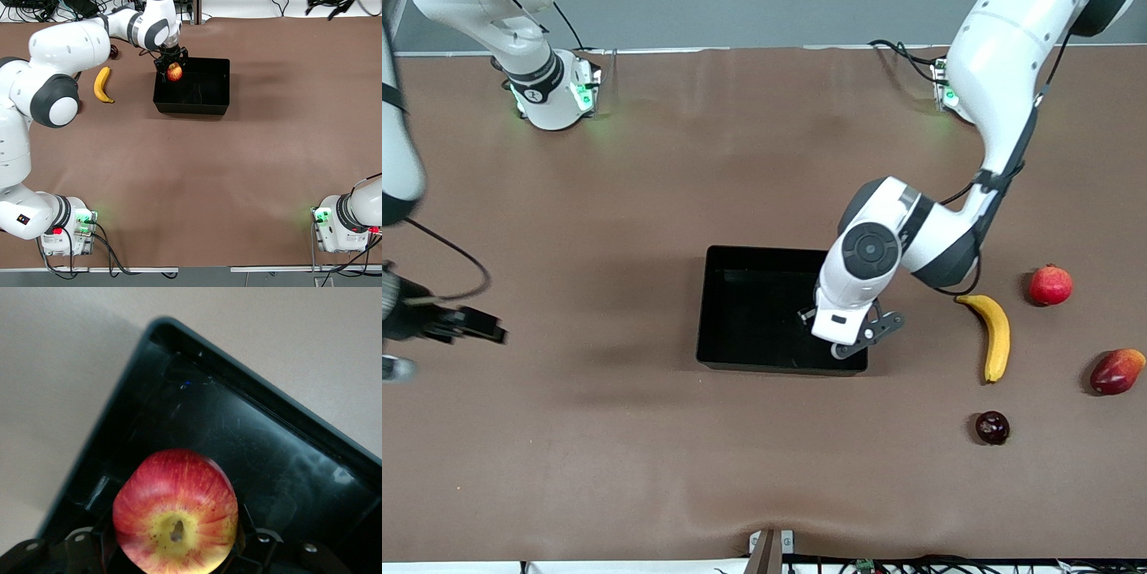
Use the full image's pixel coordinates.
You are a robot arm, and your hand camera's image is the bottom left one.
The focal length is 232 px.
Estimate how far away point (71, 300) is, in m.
0.229
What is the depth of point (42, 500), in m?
0.284
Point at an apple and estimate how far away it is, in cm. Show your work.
Position in the image: (175, 510)
Edges: (112, 511), (237, 511)
Size in pixels = 237 - 112 = 125 px
Real size ≈ 6.9 cm
Distance = focal length × real size / size in pixels = 232 × 6.9 / 125 = 12.8 cm
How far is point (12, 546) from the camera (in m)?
0.301
